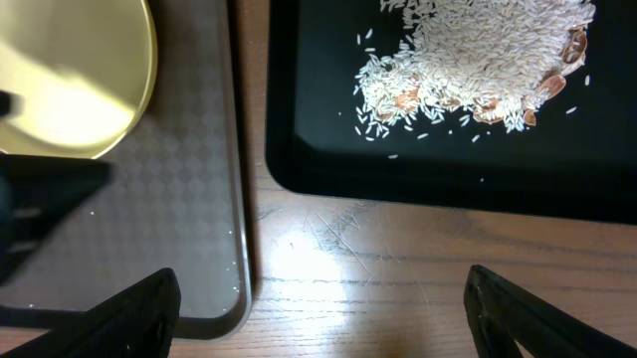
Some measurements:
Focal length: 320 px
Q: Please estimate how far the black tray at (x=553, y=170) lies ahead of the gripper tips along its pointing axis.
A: Roughly 13.3 cm.
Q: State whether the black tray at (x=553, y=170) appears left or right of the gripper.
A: Right.
